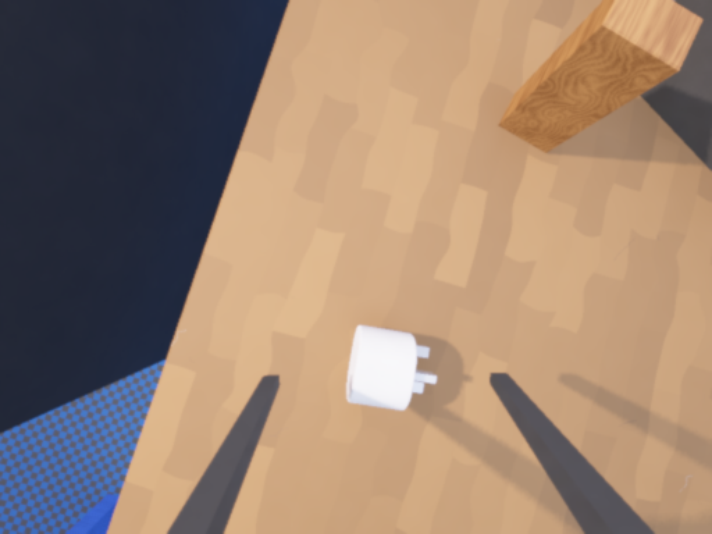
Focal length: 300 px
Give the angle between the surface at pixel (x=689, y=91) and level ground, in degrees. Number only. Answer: 90
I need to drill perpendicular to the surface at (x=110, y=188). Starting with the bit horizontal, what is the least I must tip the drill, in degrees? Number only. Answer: 0
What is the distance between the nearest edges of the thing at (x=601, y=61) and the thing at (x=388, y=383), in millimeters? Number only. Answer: 158
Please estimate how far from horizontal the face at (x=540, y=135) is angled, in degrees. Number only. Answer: 90
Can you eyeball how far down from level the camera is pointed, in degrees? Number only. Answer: 85
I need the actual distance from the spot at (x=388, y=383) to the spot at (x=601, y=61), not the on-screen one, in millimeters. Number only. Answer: 189
